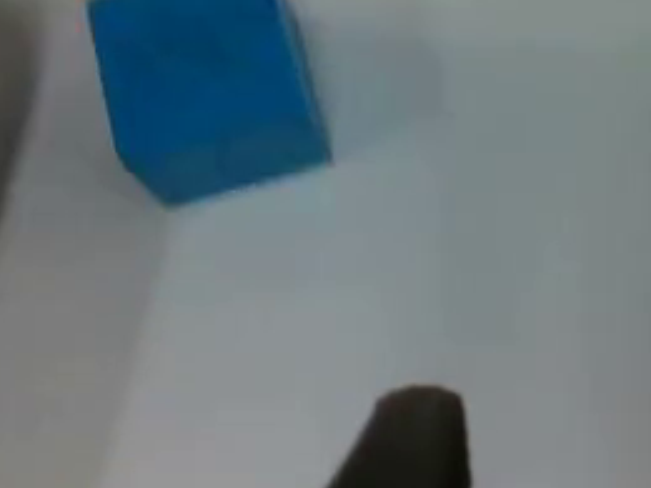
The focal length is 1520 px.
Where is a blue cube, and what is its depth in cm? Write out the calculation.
Location: (199, 46)
Edge pixels: (109, 108), (305, 53)
Size in the image = √((305 - 109)² + (108 - 53)²) = 204 px
Actual size ≈ 5.1 cm
Depth = focal length × actual size / size in the image = 1520 × 5.1 / 204 = 38.0 cm
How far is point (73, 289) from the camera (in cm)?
42.0
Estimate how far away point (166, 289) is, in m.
0.419
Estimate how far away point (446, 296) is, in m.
0.416
